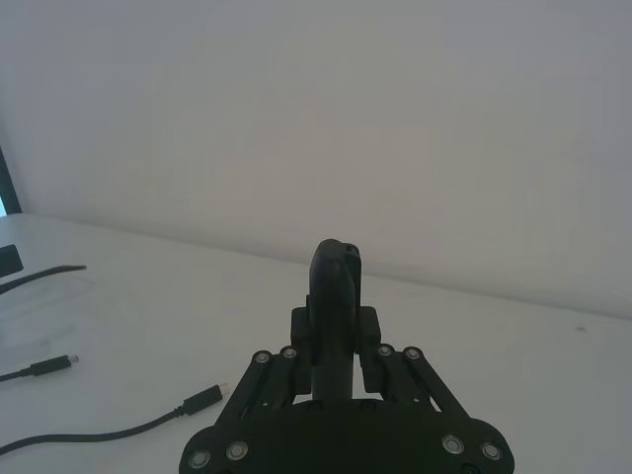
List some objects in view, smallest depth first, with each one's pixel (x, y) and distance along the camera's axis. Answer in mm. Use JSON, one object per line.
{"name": "black USB cable", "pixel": [212, 395], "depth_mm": 304}
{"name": "black USB cable", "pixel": [60, 362], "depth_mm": 340}

